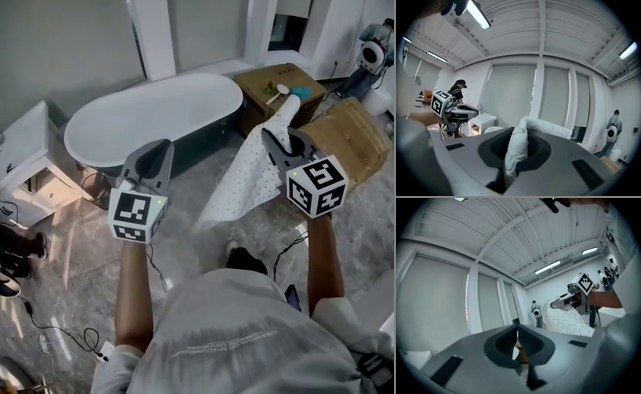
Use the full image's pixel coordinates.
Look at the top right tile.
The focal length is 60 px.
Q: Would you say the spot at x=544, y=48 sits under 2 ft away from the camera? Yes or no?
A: no
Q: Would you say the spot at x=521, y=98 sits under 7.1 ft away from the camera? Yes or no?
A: yes
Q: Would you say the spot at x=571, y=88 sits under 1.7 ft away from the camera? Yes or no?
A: no
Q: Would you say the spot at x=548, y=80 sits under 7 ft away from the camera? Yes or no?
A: yes
